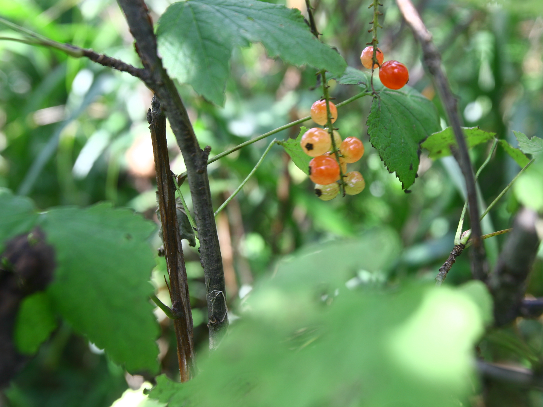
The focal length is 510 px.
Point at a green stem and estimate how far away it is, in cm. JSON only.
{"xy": [281, 128], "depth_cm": 17.2}
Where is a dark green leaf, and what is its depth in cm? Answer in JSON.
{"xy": [230, 28], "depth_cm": 15.9}
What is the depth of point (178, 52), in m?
0.145
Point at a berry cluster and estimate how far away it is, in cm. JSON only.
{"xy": [332, 155], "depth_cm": 19.4}
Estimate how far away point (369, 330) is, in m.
0.109
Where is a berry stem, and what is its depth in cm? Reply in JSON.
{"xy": [332, 131], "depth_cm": 18.0}
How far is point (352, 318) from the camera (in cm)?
11.3
